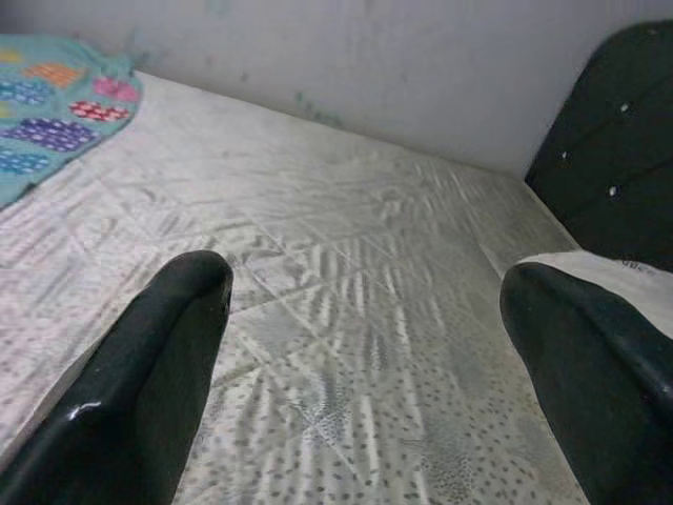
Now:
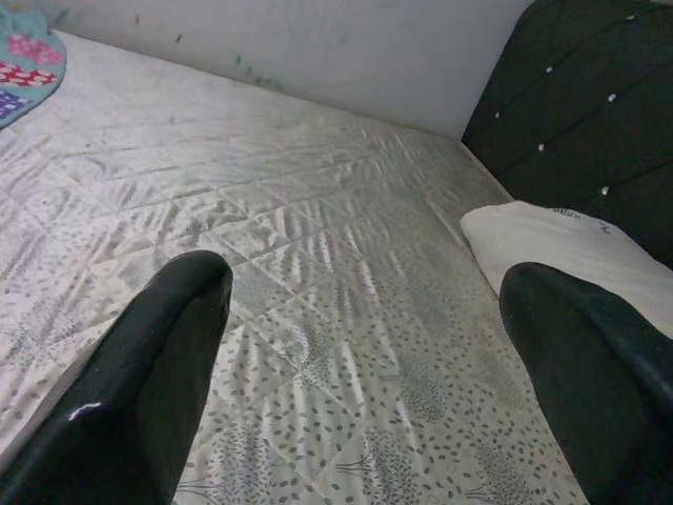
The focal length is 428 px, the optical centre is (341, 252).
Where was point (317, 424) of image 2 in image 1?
[320, 489]
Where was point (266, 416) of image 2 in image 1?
[267, 473]
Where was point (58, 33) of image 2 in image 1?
[139, 74]
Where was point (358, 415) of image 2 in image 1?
[368, 483]
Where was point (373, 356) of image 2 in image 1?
[396, 415]
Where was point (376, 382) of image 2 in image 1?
[395, 446]
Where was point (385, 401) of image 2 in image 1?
[402, 470]
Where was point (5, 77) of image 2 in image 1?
[85, 113]
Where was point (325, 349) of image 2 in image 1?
[343, 403]
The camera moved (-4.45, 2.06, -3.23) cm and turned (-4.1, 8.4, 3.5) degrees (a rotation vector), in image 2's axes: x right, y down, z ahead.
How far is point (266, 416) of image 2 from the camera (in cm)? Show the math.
Same point in image 1: (267, 473)
Lens distortion: small
Corrected for the turn = (267, 473) rotated by (4.1, -8.4, -3.5) degrees = (217, 448)
Disparity in x = 217 - 266 = -49 px
Pixels from centre = 217 - 341 = -124 px
Depth = (focal length * move right - pixels from centre * move ahead) / disparity = (428 * (-4.45) - (-124) * (-3.23)) / (-49) = (-1904.6 - 400.52) / (-49) = -2305.12 / (-49) = 47.0 cm
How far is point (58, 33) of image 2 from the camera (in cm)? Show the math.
Same point in image 1: (139, 74)
Lens distortion: small
Corrected for the turn = (139, 74) rotated by (4.1, -8.4, -3.5) degrees = (34, 35)
Disparity in x = 34 - 58 = -24 px
Pixels from centre = 34 - 341 = -307 px
Depth = (focal length * move right - pixels from centre * move ahead) / disparity = (428 * (-4.45) - (-307) * (-3.23)) / (-24) = (-1904.6 - 991.61) / (-24) = -2896.21 / (-24) = 120.7 cm
